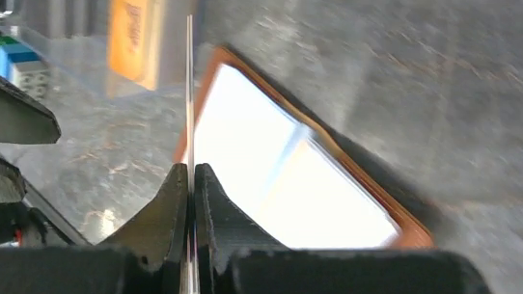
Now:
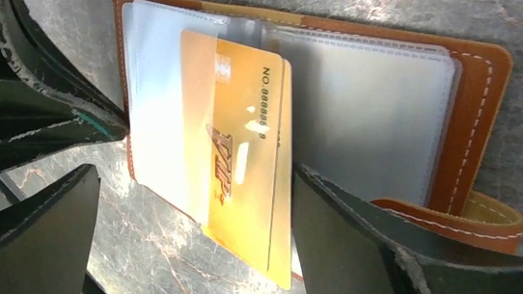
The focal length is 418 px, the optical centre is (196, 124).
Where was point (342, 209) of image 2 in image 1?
on the gripper
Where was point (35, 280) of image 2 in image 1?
on the gripper
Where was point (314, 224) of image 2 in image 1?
on the gripper
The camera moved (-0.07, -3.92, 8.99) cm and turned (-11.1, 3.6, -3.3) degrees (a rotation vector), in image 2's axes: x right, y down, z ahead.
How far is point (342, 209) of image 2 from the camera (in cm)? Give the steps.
Same point in image 1: it moves with the camera, so can't triangulate
Depth by eye ~ 9.8 cm
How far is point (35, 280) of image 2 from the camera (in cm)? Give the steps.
Same point in image 1: it moves with the camera, so can't triangulate
Depth by eye ~ 9.1 cm
